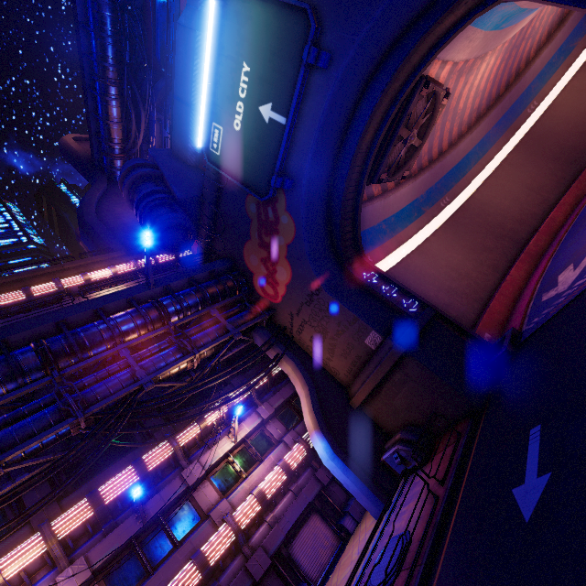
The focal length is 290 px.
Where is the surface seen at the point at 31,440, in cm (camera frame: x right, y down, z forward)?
(-892, 505, 1000)

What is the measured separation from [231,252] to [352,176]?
8.96m

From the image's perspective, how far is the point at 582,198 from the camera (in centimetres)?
2617

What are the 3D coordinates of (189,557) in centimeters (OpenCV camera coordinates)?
(-427, 1086, 1205)

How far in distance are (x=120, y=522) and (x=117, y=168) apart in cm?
3941

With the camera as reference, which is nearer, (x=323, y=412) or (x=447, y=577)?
(x=447, y=577)

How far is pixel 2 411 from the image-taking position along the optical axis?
13.8 metres

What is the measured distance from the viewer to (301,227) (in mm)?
15156

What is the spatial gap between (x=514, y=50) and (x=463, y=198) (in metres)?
12.6

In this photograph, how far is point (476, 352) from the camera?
48.1 ft

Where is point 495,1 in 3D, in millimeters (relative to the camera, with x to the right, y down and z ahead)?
(7879, -11329, 11383)

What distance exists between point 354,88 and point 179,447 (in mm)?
18627

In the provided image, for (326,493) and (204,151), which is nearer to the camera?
(326,493)

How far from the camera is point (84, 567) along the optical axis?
35.9ft

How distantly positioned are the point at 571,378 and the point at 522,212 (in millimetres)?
24899

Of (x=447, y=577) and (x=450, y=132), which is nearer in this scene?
(x=447, y=577)

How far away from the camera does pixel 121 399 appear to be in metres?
12.4

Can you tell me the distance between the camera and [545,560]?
4969 mm

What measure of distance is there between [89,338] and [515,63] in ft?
134

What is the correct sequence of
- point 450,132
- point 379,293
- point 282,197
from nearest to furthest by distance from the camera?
1. point 282,197
2. point 379,293
3. point 450,132

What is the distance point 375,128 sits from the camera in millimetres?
15375

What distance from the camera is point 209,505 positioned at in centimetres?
1384

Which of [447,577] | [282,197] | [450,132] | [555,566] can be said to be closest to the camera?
[555,566]
